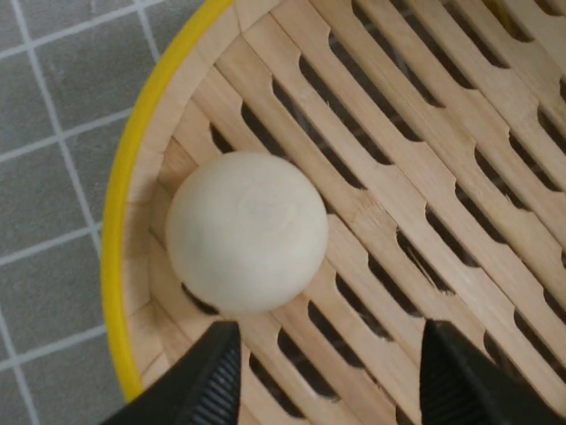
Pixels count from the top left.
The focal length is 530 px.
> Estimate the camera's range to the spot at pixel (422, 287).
19.2 cm
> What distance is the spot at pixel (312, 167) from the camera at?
19.4 cm
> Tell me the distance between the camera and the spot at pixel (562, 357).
19.1 cm
